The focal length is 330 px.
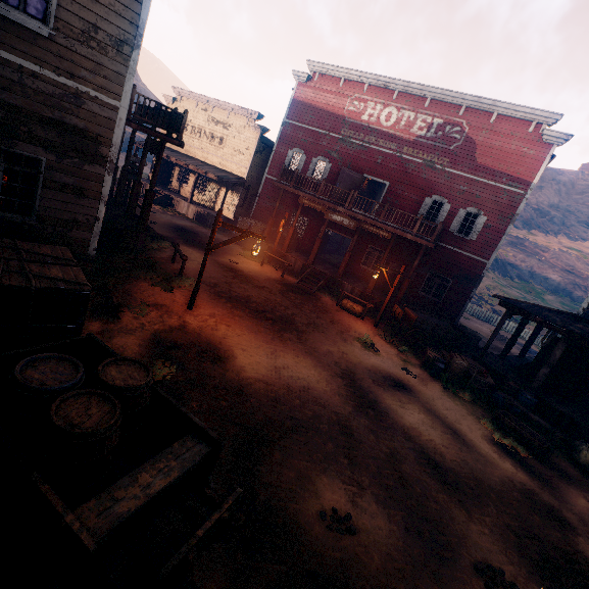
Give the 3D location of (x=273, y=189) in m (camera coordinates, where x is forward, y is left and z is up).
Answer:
(23.79, 1.59, 7.77)

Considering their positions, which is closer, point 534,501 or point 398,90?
point 534,501

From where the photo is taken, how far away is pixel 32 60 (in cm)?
626

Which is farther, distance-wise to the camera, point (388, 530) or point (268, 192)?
point (268, 192)

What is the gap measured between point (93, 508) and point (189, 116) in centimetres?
2945

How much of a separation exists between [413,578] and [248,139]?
25.4 meters

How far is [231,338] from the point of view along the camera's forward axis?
9.93m

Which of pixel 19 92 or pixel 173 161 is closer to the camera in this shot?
pixel 19 92

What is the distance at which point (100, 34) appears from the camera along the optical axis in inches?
263

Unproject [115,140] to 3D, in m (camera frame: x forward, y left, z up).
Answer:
(7.73, 4.31, 3.73)

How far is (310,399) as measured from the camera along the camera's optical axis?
8.55 m

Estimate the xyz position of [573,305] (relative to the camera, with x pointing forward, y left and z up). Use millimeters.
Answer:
(41351, -35032, -1341)

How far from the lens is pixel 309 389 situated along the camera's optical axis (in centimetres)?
896

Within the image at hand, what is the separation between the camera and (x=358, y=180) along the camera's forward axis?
20719 millimetres

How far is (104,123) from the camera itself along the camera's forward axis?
7.44 m

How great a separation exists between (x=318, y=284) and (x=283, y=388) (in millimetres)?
10563

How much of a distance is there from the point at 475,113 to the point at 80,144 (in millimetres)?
19428

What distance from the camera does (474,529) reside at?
656 cm

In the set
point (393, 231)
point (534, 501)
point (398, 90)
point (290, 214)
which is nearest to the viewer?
point (534, 501)

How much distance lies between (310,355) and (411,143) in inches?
610

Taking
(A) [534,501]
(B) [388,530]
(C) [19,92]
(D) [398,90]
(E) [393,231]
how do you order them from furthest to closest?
(D) [398,90] → (E) [393,231] → (A) [534,501] → (C) [19,92] → (B) [388,530]

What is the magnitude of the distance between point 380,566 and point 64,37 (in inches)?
438

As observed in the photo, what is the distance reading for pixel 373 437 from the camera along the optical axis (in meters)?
8.04
